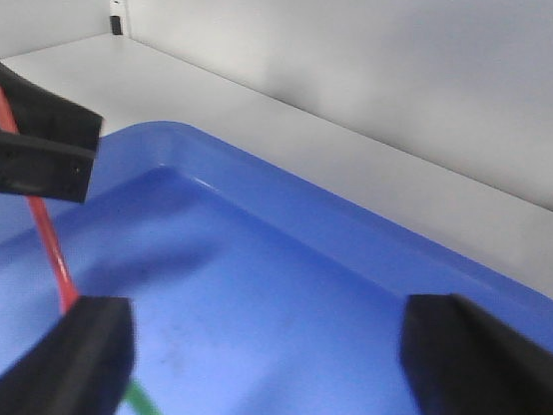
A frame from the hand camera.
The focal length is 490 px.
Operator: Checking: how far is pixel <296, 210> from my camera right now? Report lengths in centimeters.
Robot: 32 centimeters
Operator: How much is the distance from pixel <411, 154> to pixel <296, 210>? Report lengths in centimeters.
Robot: 16 centimeters
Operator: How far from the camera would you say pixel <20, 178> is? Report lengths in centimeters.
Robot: 19 centimeters
